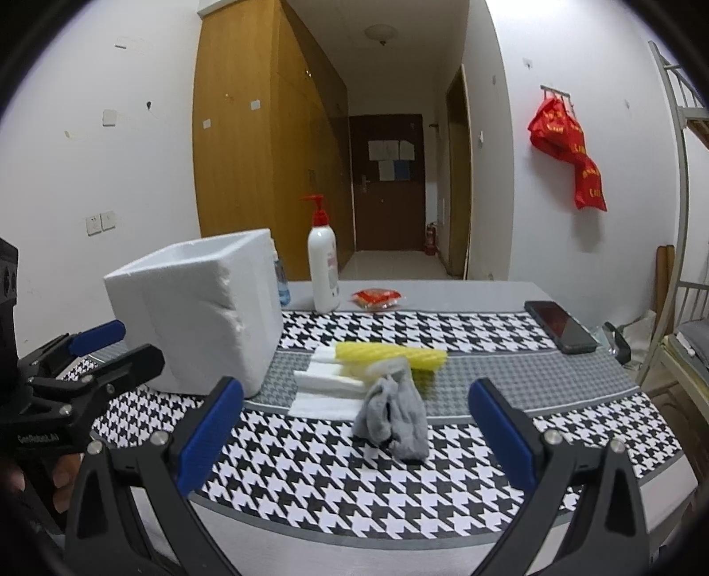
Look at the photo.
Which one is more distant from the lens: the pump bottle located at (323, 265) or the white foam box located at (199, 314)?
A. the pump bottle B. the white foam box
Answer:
A
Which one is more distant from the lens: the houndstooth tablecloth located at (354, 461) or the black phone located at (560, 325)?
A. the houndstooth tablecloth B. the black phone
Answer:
B
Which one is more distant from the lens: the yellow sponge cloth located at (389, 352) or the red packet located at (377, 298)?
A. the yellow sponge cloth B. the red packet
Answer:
B
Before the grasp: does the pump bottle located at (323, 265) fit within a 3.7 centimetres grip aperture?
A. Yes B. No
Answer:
B
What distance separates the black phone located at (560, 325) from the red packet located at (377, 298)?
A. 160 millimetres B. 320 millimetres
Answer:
B
